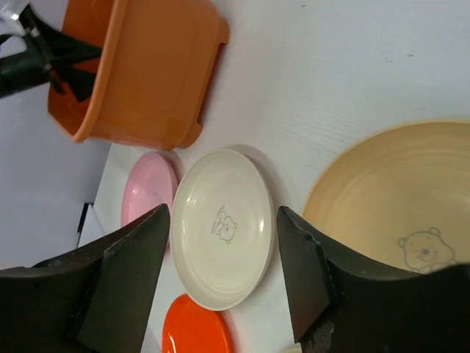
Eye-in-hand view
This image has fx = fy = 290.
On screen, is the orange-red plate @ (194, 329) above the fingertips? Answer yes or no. no
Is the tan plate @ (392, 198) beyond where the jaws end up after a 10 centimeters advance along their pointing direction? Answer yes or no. no
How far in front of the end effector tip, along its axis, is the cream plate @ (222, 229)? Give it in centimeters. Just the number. 10.8
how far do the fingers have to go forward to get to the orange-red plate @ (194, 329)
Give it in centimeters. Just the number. 0.7
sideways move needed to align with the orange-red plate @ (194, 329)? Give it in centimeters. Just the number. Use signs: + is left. +4.8
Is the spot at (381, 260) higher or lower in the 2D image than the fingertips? lower
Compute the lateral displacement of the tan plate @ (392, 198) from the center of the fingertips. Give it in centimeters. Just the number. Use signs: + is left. -13.3
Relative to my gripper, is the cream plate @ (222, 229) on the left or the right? left
